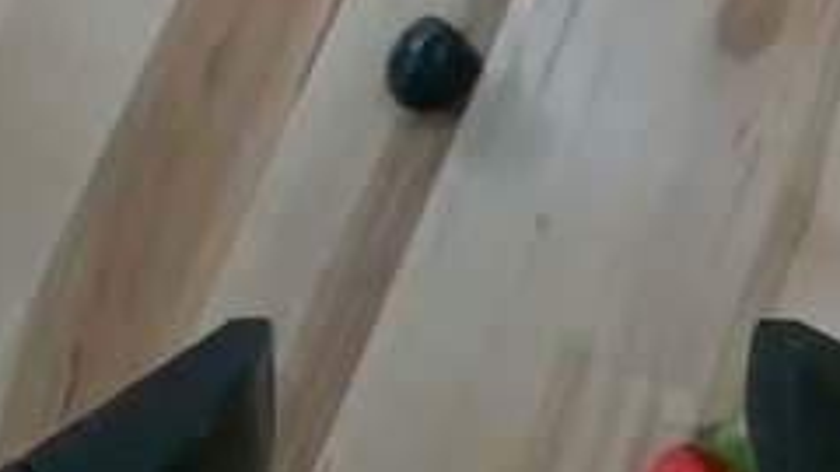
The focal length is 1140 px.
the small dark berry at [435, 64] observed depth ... 30 cm
